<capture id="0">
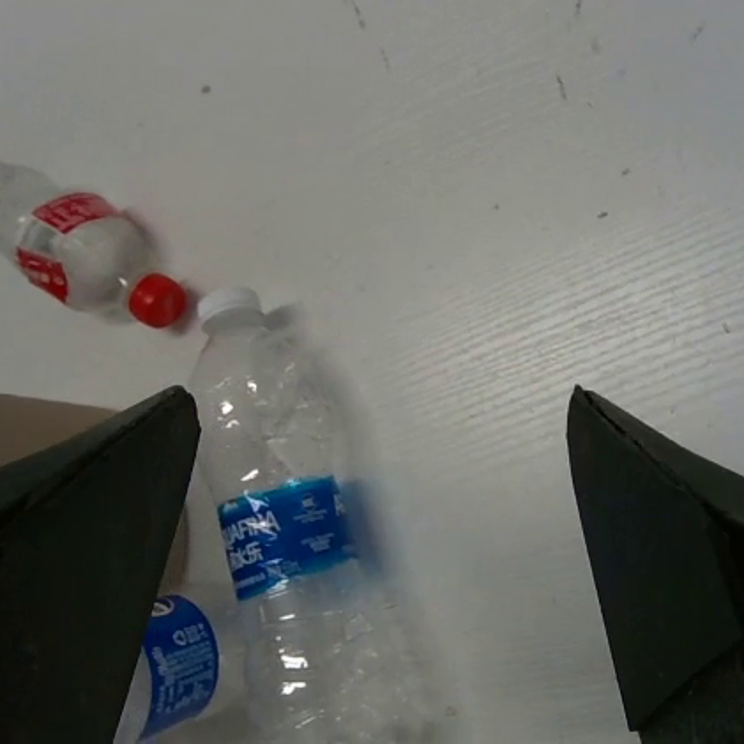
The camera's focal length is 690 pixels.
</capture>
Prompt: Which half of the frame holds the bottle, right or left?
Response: Left.

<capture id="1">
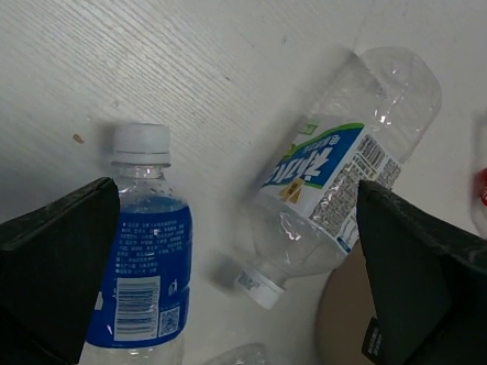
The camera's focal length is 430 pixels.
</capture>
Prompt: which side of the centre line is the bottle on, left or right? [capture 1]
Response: Right.

